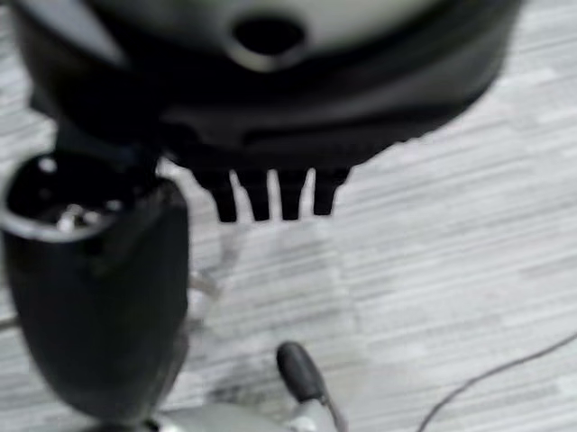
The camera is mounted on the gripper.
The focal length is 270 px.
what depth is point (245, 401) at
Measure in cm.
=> 55.7 cm
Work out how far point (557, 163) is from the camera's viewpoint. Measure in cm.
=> 57.2 cm
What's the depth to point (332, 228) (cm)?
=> 63.5 cm
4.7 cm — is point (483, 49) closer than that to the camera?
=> no
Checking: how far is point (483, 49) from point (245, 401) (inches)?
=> 25.5 in
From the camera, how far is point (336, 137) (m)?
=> 0.063 m
